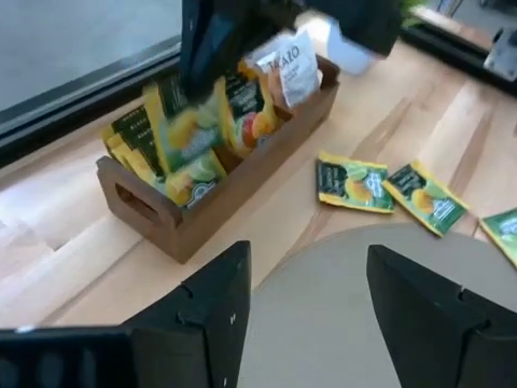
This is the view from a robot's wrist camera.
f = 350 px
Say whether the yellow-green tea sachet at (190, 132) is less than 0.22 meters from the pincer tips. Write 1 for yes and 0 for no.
1

